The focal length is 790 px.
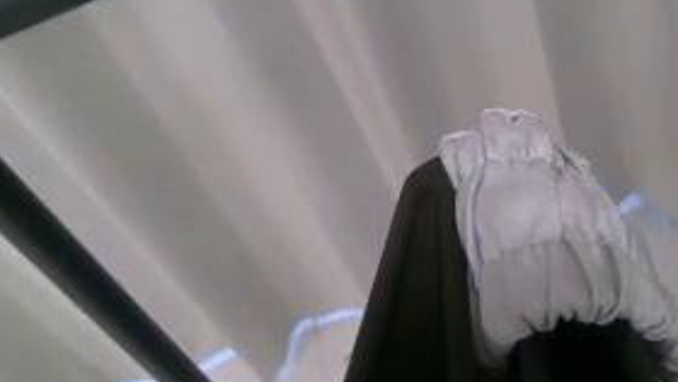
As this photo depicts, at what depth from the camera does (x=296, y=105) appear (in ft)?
3.80

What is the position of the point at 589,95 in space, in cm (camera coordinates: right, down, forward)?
(41.1, -15.5, 124.9)

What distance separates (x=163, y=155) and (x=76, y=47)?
0.22 metres

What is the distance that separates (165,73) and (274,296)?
1.781ft

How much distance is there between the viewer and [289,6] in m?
1.04

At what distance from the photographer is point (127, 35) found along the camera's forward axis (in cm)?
103.0

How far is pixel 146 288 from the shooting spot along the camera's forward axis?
1342 mm

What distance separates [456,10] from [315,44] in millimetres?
200

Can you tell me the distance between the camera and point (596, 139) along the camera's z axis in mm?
1324

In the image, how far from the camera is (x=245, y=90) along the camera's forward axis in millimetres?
1123

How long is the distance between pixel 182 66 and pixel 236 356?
701mm

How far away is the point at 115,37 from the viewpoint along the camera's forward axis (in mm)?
1031

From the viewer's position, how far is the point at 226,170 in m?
1.25

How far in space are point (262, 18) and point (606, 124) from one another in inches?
24.68

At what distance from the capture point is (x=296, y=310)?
1.53 metres

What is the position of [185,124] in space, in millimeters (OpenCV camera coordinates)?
(-219, -96, 1163)

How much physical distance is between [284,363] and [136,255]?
1.381 feet

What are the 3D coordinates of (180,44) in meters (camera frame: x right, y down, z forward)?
(-0.204, -0.192, 1.050)
